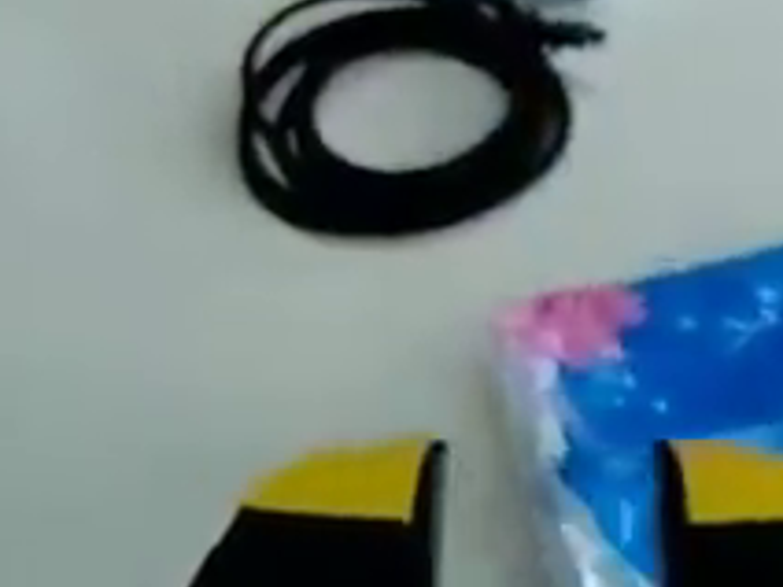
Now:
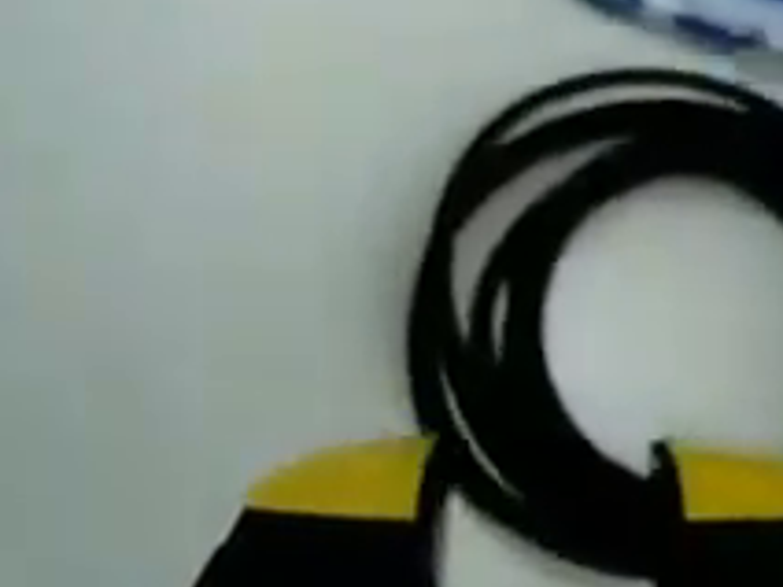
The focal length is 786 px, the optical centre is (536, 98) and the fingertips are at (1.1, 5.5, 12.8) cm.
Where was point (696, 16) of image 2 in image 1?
out of view
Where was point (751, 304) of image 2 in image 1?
[440, 96]
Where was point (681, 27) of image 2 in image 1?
out of view
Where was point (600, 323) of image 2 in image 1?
[350, 120]
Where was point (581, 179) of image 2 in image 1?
[324, 56]
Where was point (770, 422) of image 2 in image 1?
[461, 146]
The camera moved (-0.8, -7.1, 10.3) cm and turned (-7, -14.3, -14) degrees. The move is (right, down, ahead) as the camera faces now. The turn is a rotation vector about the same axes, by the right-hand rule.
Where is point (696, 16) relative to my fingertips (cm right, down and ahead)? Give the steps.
Same point in image 1: out of view, so can't triangulate
Depth ≈ 20.3 cm
Right of the camera = (x - centre x) · depth / focal length = (696 - 536) · 20.3 / 786 = 4.1 cm
Down from the camera = (y - centre y) · depth / focal length = (16 - 98) · 20.3 / 786 = -2.1 cm
Offset = (right, down, depth) - fingertips = (4.1, -2.1, 20.3) - (1.1, 5.5, 12.8) = (3.0, -7.6, 7.5) cm
Would the fingertips close on that exact spot? no
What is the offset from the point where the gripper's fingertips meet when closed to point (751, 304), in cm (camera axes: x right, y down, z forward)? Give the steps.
Same point in image 1: (440, 96)
Lens distortion: small
With the camera's turn undone = (440, 96) rotated by (7, 14.3, 14) degrees = (651, 1)
Shift in y = 1 - 304 = -303 px
Pixels from centre = 1 - 98 = -97 px
Depth = (focal length · move down - pixels from centre · move ahead) / shift = (786 · (-7.1) - (-97) · 10.3) / (-303) = (-5580.6 - (-999.1)) / (-303) = -4581.5 / (-303) = 15.1 cm
Right of the camera ≈ 4.4 cm
Down from the camera ≈ 4.2 cm
Offset = (right, down, depth) - fingertips = (4.4, 4.2, 15.1) - (1.1, 5.5, 12.8) = (3.3, -1.3, 2.3) cm
Would the fingertips close on that exact spot? no
